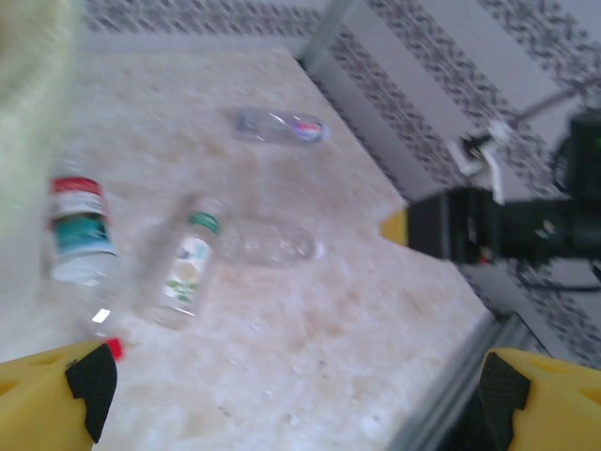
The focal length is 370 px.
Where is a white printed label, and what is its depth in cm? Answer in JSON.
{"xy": [189, 267], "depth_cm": 39.7}
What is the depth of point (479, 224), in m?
0.309
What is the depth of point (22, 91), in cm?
14.0
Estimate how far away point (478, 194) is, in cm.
30.8
